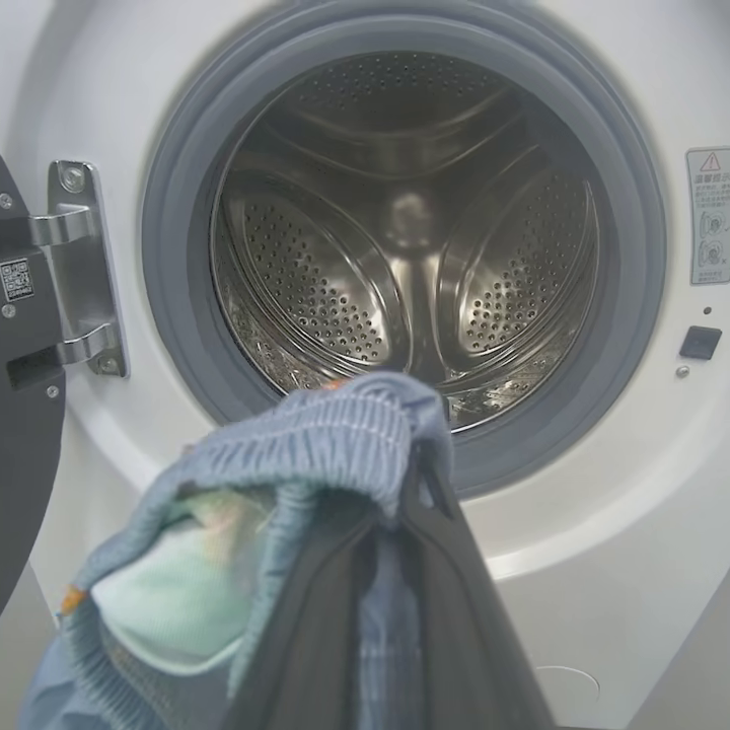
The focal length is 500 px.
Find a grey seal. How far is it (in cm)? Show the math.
Position in the image: (178, 252)
Edge pixels: (156, 147), (660, 300)
Size in the image = √((660 - 156)² + (300 - 147)²) = 527 px
True size ≈ 30.3 cm
Distance = focal length · true size / size in the image = 500 · 30.3 / 527 = 28.7 cm
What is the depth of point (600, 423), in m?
0.348
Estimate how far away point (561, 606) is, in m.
0.400
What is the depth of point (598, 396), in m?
0.334
